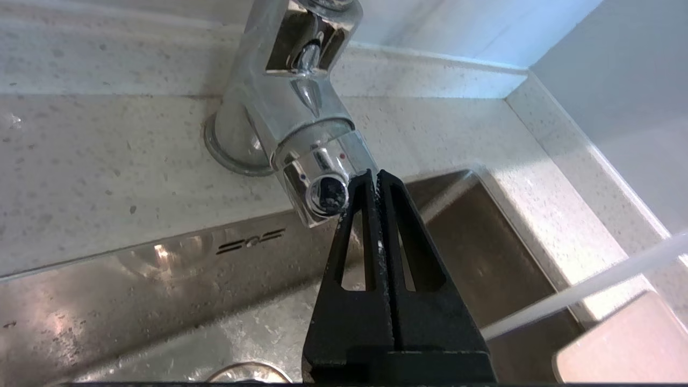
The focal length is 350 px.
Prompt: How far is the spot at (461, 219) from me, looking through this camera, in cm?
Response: roughly 41.4 centimeters

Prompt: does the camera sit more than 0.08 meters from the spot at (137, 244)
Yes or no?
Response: yes

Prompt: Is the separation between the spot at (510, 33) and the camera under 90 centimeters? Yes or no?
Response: yes

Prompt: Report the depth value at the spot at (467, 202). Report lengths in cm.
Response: roughly 40.7 centimeters

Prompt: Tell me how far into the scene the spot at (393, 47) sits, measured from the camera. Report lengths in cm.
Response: roughly 32.8 centimeters

